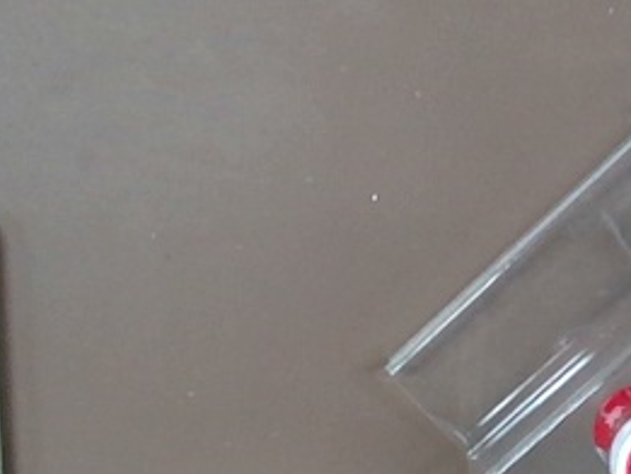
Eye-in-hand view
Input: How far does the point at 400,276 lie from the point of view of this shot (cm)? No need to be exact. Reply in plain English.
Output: The point at 400,276 lies at roughly 60 centimetres from the camera.
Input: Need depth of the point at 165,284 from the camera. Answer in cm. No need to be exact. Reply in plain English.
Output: Measured from the camera, the point at 165,284 is 63 centimetres away.
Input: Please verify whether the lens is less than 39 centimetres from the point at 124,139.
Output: No.
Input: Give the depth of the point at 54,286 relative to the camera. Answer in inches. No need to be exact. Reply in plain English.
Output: The point at 54,286 sits 25 inches from the camera.
